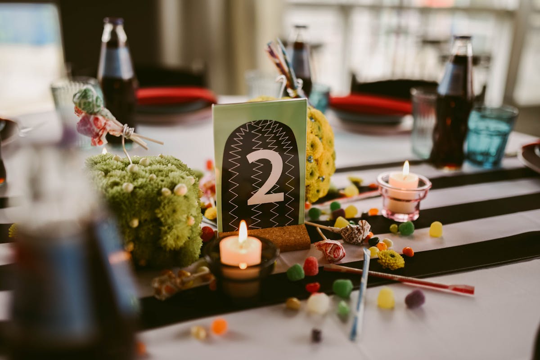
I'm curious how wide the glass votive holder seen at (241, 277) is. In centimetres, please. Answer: Maybe 6.5 centimetres.
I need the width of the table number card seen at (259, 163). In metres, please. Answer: 0.093 metres wide.
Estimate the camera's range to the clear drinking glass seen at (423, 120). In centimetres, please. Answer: Approximately 93.6 centimetres.
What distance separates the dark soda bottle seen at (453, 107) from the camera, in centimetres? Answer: Maybe 87.9 centimetres.
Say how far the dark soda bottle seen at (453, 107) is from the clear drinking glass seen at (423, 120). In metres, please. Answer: That's roughly 0.065 metres.
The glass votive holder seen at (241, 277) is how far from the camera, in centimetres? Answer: Looks like 58.9 centimetres.
